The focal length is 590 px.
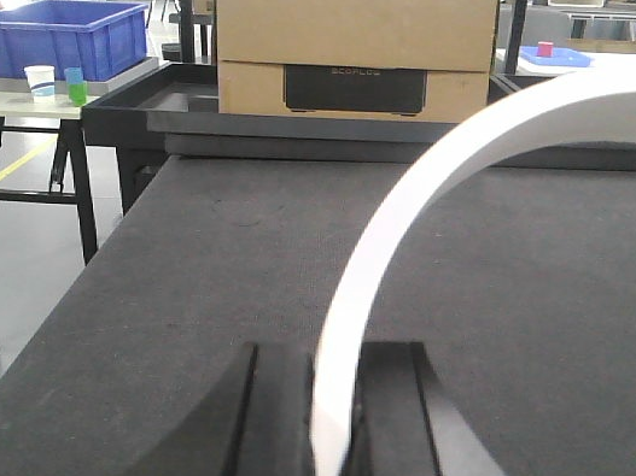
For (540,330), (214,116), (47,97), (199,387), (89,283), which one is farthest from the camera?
(47,97)

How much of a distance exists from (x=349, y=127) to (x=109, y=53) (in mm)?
869

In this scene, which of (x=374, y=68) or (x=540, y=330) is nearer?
(x=540, y=330)

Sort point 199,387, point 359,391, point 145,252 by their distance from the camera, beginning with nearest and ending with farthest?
point 359,391
point 199,387
point 145,252

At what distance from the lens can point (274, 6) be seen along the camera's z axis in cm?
95.8

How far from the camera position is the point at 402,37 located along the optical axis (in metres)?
0.98

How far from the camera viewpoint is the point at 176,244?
2.483 ft

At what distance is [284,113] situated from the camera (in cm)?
102.6

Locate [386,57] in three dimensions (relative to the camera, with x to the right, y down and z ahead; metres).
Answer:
(0.115, -0.305, 0.991)

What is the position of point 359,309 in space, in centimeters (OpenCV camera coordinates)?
(0.8, 1.3, 11.1)

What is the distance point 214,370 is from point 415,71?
665 millimetres

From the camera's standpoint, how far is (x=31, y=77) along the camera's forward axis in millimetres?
1433

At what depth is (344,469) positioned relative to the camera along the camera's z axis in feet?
0.29

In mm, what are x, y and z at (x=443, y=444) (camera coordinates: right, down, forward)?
(17, 27, 80)

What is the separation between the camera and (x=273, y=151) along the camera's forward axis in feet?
3.39

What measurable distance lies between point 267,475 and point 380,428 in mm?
16

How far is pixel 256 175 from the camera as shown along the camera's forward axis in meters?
0.98

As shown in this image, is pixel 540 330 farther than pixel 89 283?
No

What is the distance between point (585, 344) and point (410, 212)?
54.2 centimetres

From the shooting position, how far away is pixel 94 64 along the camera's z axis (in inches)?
58.80

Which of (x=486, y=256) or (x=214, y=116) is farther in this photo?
(x=214, y=116)

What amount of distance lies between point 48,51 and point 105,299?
42.60 inches

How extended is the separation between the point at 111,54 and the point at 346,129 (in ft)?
2.85
